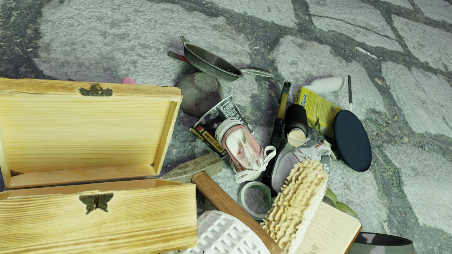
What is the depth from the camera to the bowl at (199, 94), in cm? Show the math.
Opposite edges: (180, 108), (216, 78)
True span across the line of sight ≈ 12.8 cm
Span in the image = √((216 - 180)² + (108 - 78)²) = 47 px
Focal length ≈ 320 px
Distance from the camera = focal length · true span / span in the image = 320 · 12.8 / 47 = 87.1 cm
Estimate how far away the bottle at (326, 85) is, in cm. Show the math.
Opposite edges: (302, 86), (344, 79)
True span across the line of sight ≈ 15.0 cm
Span in the image = √((344 - 302)² + (86 - 79)²) = 43 px
Distance from the camera = focal length · true span / span in the image = 320 · 15.0 / 43 = 111.6 cm
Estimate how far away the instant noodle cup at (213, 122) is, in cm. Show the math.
Opposite edges: (191, 131), (231, 95)
True span across the line of sight ≈ 13.2 cm
Span in the image = √((231 - 191)² + (131 - 95)²) = 54 px
Distance from the camera = focal length · true span / span in the image = 320 · 13.2 / 54 = 78.2 cm
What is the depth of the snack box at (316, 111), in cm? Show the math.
Opposite edges: (301, 87), (334, 139)
True span across the line of sight ≈ 19.9 cm
Span in the image = √((334 - 301)² + (139 - 87)²) = 62 px
Distance from the camera = focal length · true span / span in the image = 320 · 19.9 / 62 = 102.7 cm
